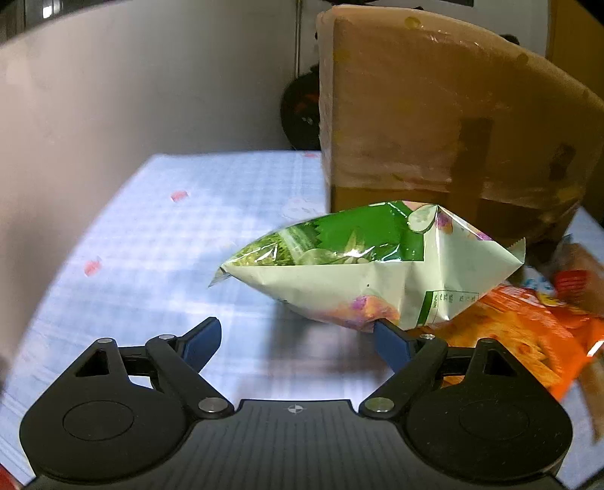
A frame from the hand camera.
depth of the spot at <64, 178>: 65.2 cm
shallower of the spot at <378, 135> and the spot at <414, 55>: the spot at <414, 55>
farther object (the spot at <185, 101> | the spot at <502, 127>): the spot at <185, 101>
3D dist the spot at <378, 135> to the spot at <502, 127>: 8.1 cm
nearer item, the spot at <216, 92> vs the spot at <266, 318>: the spot at <266, 318>
measured distance the spot at <185, 101> to the spot at <414, 55>: 104.8 cm
